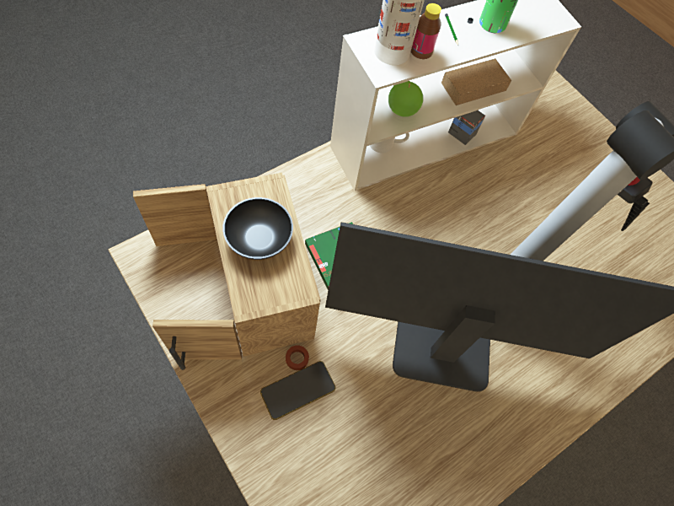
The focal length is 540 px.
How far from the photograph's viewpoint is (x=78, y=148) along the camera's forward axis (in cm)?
252.0

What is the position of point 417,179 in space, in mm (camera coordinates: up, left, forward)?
(199, -218, 1463)

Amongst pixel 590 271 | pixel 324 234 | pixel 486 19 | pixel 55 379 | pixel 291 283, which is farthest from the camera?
pixel 55 379

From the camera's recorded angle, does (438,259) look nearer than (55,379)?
Yes

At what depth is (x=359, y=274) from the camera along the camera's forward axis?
96.9 cm

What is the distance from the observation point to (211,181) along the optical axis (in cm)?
250.0

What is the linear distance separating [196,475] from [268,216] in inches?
49.94

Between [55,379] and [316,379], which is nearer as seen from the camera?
[316,379]

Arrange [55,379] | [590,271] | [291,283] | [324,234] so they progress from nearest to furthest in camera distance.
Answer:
1. [590,271]
2. [291,283]
3. [324,234]
4. [55,379]

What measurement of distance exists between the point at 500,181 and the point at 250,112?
1584 mm

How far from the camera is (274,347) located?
1214mm

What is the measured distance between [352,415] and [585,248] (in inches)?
29.68

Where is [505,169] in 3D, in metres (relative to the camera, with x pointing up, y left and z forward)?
(0.230, -0.469, 1.503)

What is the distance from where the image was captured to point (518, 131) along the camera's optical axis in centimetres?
155.4

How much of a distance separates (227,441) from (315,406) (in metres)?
0.195

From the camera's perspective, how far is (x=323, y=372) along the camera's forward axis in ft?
3.932

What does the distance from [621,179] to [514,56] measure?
2.250ft

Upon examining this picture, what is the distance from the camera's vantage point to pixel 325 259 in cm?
130.5

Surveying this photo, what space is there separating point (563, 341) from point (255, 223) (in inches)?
26.09

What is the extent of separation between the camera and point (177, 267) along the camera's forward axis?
1.288m

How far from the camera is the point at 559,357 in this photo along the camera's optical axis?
1.271 meters

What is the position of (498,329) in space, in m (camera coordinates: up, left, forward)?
(-0.153, -0.323, 1.083)
